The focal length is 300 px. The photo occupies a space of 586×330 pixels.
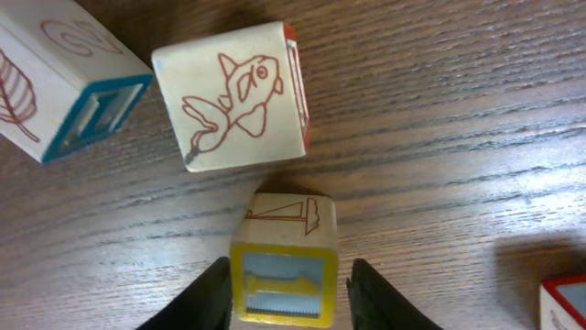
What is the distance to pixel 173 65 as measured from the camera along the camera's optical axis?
0.066m

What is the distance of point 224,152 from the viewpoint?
0.072m

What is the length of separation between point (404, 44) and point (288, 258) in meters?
0.070

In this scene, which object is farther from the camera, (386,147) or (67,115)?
(386,147)

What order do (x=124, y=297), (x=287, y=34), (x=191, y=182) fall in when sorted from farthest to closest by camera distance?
(x=124, y=297), (x=191, y=182), (x=287, y=34)

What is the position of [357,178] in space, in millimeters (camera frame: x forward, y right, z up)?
(103, 23, -5)

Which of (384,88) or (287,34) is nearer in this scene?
(287,34)

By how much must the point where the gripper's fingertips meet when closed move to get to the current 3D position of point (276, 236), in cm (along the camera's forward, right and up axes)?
(-0.9, -0.4, 1.4)

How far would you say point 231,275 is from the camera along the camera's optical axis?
0.086m

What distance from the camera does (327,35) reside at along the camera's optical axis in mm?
88

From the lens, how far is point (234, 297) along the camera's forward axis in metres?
0.086

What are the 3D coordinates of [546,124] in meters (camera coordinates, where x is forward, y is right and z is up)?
(0.091, 0.079, 0.012)

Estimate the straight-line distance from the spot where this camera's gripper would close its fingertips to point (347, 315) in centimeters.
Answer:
5.0

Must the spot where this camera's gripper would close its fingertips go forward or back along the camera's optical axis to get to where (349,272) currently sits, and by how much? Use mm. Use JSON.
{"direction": "forward", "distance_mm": 23}

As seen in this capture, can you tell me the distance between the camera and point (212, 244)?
12.0cm

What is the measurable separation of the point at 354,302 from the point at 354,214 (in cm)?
3.1

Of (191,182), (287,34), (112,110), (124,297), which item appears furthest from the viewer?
(124,297)

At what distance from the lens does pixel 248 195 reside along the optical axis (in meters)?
0.110

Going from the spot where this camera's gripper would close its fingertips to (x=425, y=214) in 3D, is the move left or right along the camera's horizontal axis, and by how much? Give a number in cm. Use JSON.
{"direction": "right", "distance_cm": 4.8}

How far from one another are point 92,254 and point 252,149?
10.6cm

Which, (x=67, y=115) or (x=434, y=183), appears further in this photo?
(x=434, y=183)

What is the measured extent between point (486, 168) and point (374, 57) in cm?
5.2

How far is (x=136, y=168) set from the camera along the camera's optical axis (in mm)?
111

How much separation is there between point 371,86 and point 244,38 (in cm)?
4.6

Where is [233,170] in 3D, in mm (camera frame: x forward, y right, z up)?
(107, -21, -2)

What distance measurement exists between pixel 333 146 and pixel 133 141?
0.072 m

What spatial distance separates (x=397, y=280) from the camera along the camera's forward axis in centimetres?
11.7
